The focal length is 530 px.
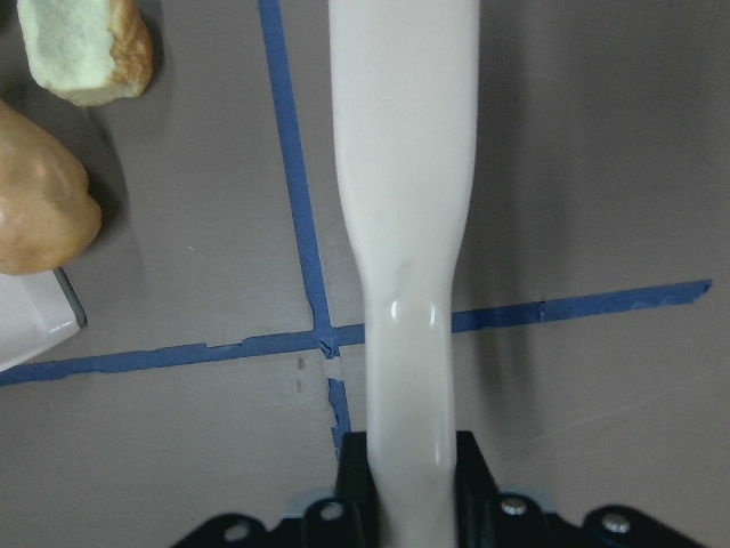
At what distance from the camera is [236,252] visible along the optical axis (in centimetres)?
26.7

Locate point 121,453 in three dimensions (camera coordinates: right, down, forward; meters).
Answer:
(-0.133, 0.097, 0.286)

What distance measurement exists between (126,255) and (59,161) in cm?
5.6

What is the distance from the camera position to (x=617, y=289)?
0.25 metres

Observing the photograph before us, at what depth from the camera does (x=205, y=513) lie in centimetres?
28.5

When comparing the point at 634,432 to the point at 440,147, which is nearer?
the point at 440,147

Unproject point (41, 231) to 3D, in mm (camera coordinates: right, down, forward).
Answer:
(-143, -19, 232)

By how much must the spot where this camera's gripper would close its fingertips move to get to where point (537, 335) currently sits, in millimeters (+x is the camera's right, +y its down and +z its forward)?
(71, -28, 96)

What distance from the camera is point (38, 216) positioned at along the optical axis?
22.9 cm

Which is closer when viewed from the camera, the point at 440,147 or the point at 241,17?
the point at 440,147

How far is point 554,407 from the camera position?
25.9 cm

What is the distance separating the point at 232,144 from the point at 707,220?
22.7cm

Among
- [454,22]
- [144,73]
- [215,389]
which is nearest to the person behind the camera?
[454,22]

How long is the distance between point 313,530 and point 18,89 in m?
0.28

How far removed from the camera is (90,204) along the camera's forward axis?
0.25 m

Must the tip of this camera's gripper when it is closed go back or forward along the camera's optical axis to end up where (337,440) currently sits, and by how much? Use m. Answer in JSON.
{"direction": "forward", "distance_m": 0.113}

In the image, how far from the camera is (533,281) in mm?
254

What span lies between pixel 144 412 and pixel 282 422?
75 millimetres

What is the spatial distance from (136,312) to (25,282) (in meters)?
0.06

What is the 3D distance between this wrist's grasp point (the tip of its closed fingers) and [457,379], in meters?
0.11

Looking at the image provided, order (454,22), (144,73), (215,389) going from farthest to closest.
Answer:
(215,389)
(144,73)
(454,22)

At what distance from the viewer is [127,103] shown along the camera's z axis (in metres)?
0.26

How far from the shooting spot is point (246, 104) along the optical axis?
258 millimetres

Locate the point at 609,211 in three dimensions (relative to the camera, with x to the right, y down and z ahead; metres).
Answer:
(0.113, -0.029, 0.246)

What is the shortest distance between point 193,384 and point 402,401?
0.17 meters

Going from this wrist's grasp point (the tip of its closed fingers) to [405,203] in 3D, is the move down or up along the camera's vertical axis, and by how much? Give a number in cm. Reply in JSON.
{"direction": "up", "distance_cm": 7.6}
